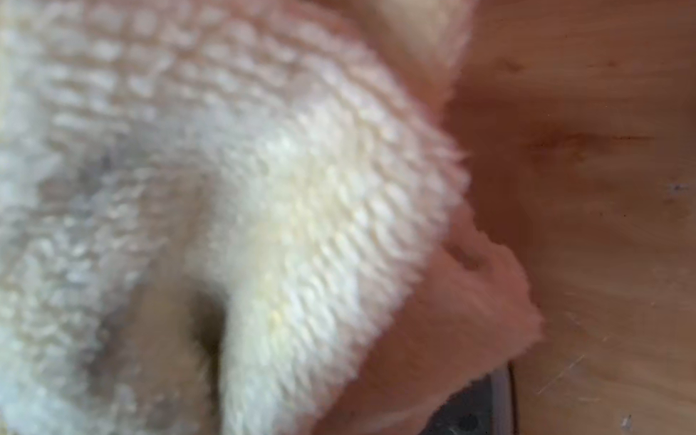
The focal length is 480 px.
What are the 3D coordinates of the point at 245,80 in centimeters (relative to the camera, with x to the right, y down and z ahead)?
(-1.2, -1.4, 5.1)

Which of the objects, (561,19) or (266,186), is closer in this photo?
(266,186)

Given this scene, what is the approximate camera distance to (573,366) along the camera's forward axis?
0.304 metres

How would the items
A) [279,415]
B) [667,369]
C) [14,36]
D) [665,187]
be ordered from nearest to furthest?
[14,36]
[279,415]
[667,369]
[665,187]

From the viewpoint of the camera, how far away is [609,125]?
33.7 centimetres

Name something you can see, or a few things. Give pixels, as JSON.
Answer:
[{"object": "cloth", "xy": [190, 188]}]

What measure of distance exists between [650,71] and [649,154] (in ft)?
0.173

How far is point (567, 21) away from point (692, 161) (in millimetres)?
118

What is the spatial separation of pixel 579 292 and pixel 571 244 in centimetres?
2.6

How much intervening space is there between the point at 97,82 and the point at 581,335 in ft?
1.011

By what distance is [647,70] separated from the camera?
339 millimetres

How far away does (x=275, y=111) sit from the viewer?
0.179ft

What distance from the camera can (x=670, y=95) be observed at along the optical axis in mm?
330

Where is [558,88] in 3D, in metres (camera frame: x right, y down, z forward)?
(0.134, -0.083, 0.357)

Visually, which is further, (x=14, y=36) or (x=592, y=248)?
(x=592, y=248)

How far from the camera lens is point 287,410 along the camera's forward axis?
0.072m

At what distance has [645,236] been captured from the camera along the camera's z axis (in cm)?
31.2

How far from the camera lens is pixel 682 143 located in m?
0.320
